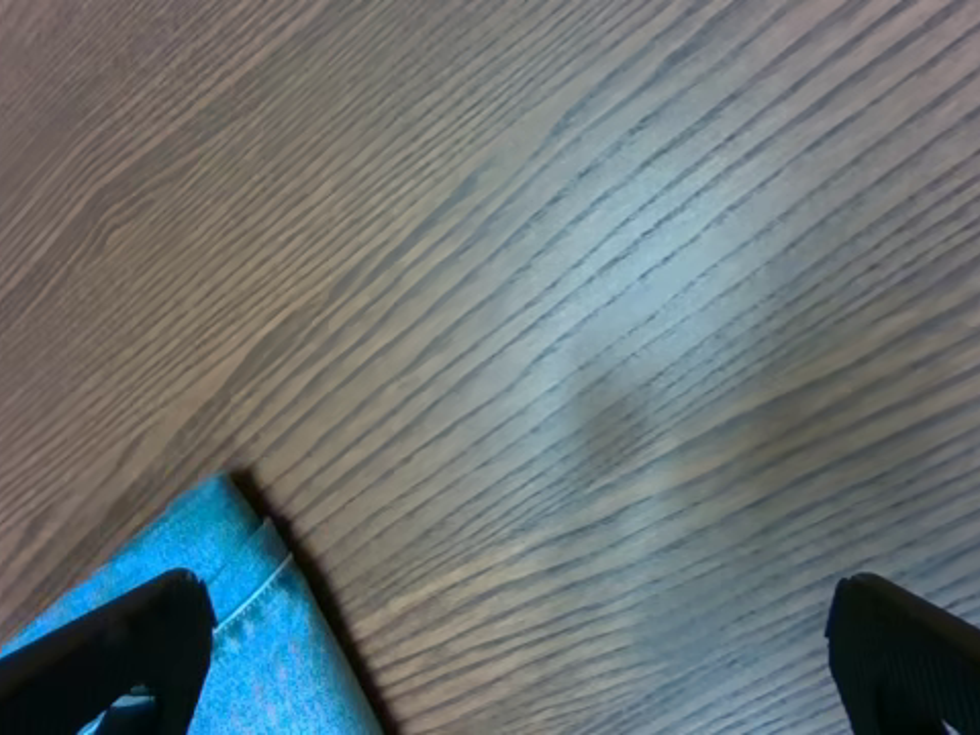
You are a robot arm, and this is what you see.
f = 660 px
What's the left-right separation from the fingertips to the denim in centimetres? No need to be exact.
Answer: left by 10
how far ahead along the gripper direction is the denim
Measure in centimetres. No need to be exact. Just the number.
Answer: 12
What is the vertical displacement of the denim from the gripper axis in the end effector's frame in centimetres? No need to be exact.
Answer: down by 17
